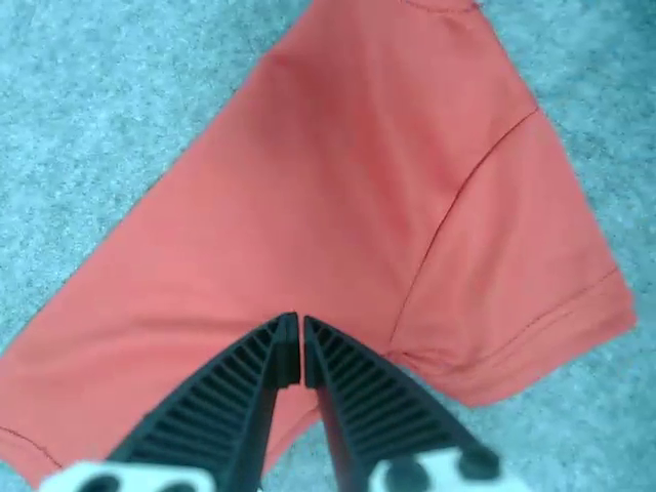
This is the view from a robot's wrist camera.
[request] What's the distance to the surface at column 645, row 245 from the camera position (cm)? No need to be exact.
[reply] 23 cm.
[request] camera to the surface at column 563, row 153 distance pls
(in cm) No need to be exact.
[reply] 22 cm.
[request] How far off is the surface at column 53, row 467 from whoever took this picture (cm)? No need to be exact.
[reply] It's 26 cm away.
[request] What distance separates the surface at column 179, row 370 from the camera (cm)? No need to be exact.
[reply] Approximately 25 cm.
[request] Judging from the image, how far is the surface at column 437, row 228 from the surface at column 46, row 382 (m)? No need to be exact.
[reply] The distance is about 0.23 m.
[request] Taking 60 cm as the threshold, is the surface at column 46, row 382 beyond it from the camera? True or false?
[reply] false
